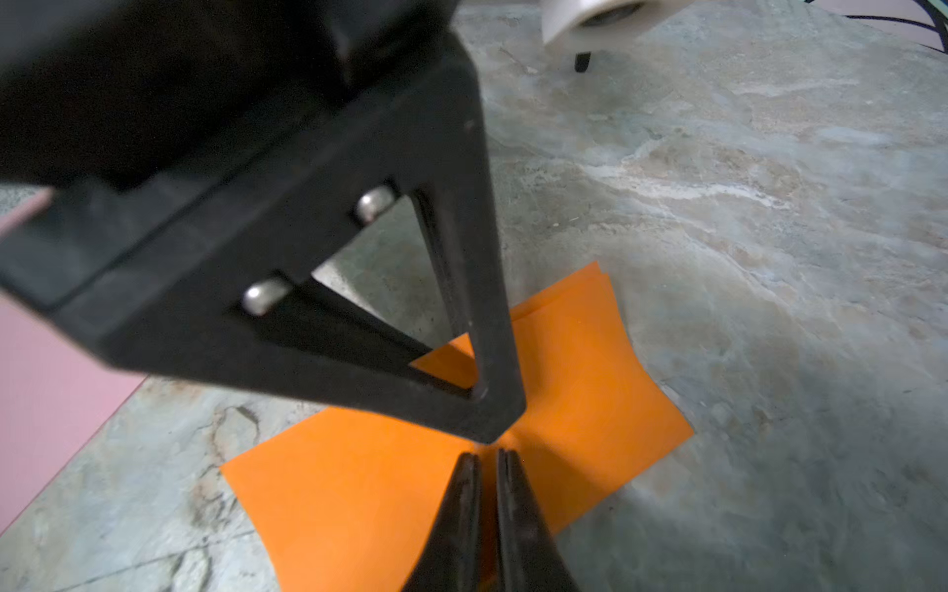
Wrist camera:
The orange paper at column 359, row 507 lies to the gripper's left.
